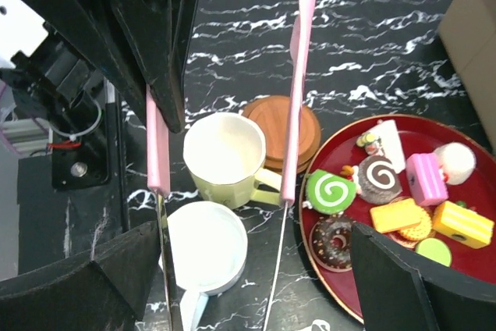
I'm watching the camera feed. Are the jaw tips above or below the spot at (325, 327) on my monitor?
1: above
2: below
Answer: 1
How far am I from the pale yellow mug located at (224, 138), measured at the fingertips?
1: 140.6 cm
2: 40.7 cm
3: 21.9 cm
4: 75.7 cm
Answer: 3
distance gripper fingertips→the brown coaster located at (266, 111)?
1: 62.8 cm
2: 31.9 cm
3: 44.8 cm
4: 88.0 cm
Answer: 2
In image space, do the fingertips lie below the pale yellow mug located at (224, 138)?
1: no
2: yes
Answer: 2
